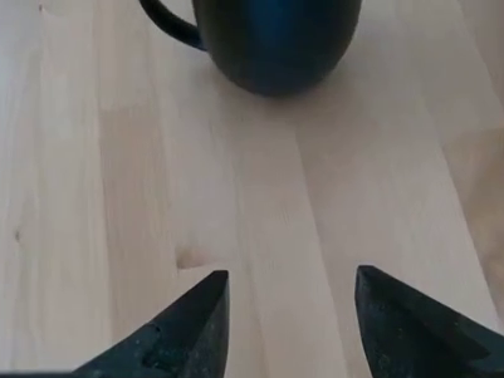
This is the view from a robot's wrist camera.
### Is 92 mm more than the distance from the fingertips to the black mug?
No

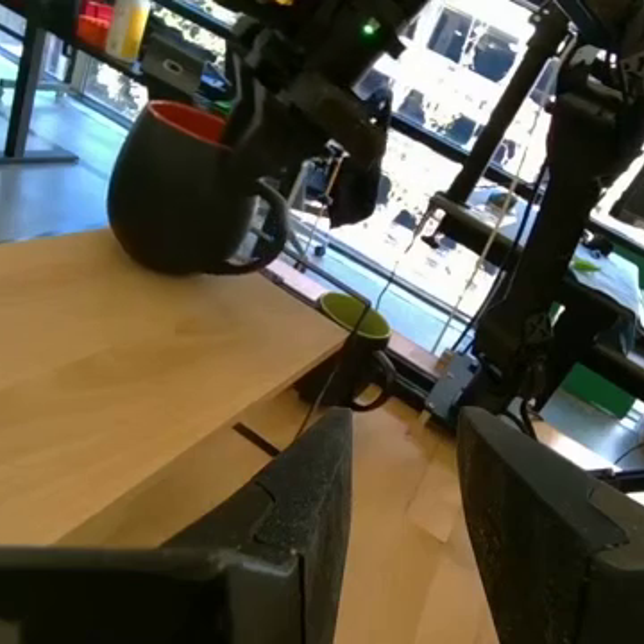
### Is 780 mm more than the distance from the fingertips to the black mug seen at (x=183, y=197)?
Yes

